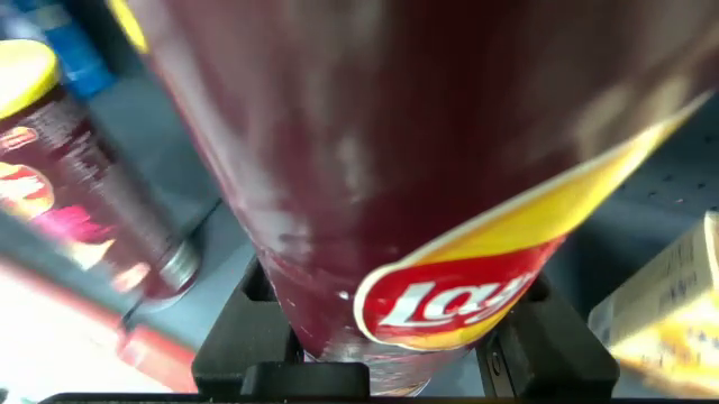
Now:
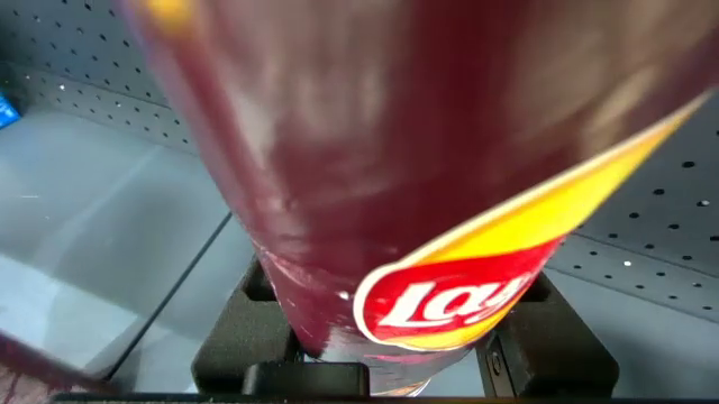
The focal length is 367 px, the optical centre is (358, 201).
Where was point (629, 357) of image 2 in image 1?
[588, 231]
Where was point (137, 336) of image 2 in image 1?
[209, 216]
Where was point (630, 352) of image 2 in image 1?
[590, 228]
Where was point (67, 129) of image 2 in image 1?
[148, 86]
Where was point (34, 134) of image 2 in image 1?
[125, 90]
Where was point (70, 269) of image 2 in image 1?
[160, 177]
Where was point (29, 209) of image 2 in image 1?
[128, 140]
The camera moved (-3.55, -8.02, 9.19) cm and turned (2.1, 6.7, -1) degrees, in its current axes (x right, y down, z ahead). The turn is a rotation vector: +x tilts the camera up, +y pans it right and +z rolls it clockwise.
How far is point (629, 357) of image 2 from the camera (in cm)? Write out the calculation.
In image 1: (588, 231)
Lens distortion: small
Without the rotation = (588, 231) rotated by (-2.1, -6.7, 1) degrees = (532, 246)
Shift in y = 246 - 357 = -111 px
Pixels from centre = 246 - 201 = 45 px
Depth = (focal length * move down - pixels from centre * move ahead) / shift = (367 * (-8.02) - 45 * 9.19) / (-111) = (-2943.34 - 413.55) / (-111) = -3356.89 / (-111) = 30.2 cm
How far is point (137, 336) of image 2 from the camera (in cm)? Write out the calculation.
In image 1: (209, 216)
Lens distortion: small
Without the rotation = (209, 216) rotated by (-2.1, -6.7, 1) degrees = (155, 228)
Shift in y = 228 - 336 = -108 px
Pixels from centre = 228 - 201 = 27 px
Depth = (focal length * move down - pixels from centre * move ahead) / shift = (367 * (-8.02) - 27 * 9.19) / (-108) = (-2943.34 - 248.13) / (-108) = -3191.47 / (-108) = 29.6 cm
